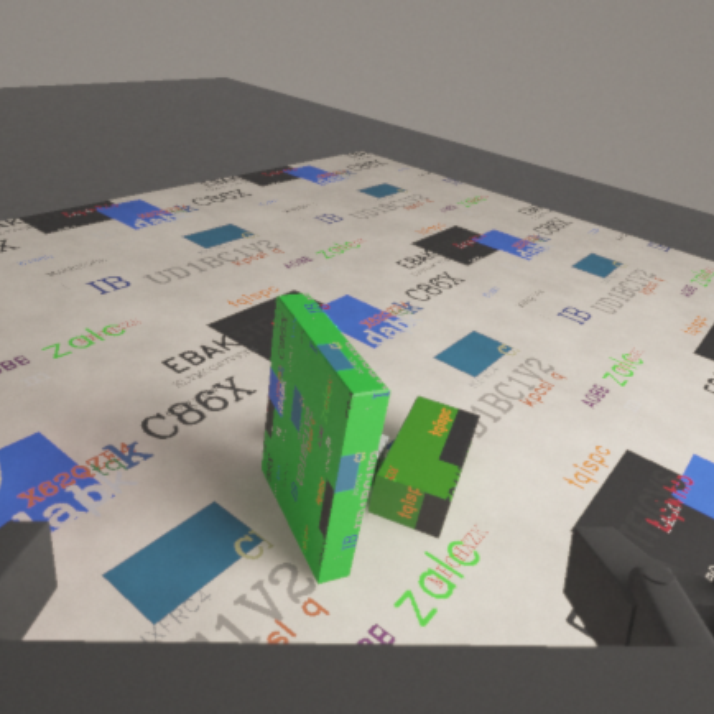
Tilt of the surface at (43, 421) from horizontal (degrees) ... 0
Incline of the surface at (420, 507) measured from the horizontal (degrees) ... 90
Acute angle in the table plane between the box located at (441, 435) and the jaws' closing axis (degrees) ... 68
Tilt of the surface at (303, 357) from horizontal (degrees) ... 90
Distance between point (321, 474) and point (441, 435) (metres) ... 0.109
